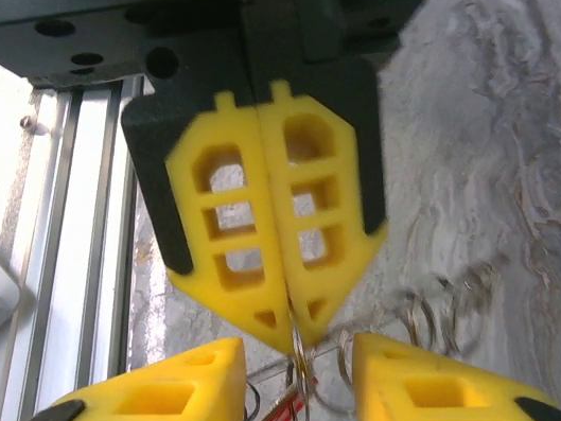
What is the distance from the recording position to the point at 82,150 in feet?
0.987

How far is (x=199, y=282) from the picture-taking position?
3.61 inches

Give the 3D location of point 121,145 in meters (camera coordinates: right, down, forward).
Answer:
(-0.115, -0.047, 0.301)

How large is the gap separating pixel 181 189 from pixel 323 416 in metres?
0.192

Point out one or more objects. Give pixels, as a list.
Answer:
- small red key (281, 418)

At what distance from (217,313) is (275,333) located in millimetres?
14

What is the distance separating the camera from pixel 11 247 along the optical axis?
0.898 feet

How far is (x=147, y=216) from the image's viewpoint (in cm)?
27.9

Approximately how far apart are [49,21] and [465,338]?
0.250 meters

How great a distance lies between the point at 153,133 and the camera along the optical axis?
0.265 ft

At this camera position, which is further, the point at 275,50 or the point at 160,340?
the point at 160,340

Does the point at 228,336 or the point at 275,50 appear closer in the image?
the point at 275,50

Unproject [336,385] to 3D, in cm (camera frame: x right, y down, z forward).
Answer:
(3.2, 9.9, 23.5)

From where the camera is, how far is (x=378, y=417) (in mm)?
70

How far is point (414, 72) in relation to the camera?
0.315 meters

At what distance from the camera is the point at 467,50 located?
32.2 cm

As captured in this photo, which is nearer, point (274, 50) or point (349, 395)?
point (274, 50)

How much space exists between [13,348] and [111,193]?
10.9 cm
